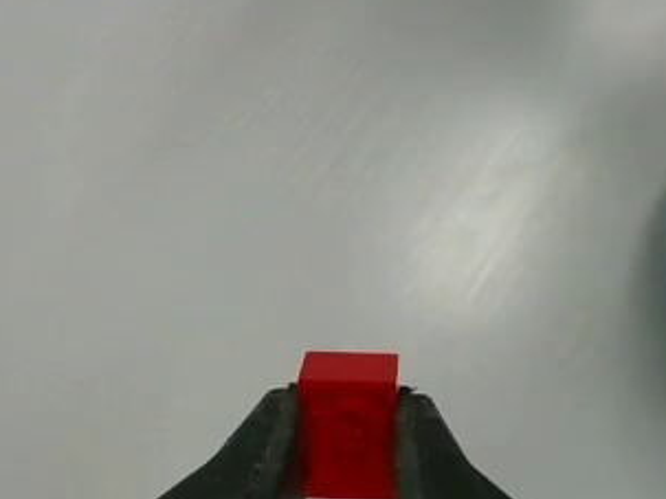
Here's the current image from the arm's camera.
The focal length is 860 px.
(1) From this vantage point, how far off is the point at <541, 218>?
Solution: 34.0 cm.
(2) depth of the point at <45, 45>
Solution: 37.9 cm.
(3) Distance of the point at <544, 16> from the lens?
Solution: 35.3 cm.
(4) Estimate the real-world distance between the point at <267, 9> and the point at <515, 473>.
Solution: 21.5 cm.
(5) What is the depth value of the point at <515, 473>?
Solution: 32.6 cm.
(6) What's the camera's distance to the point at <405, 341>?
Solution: 34.0 cm.
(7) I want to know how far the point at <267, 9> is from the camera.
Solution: 36.9 cm.
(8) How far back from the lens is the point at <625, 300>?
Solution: 33.1 cm.
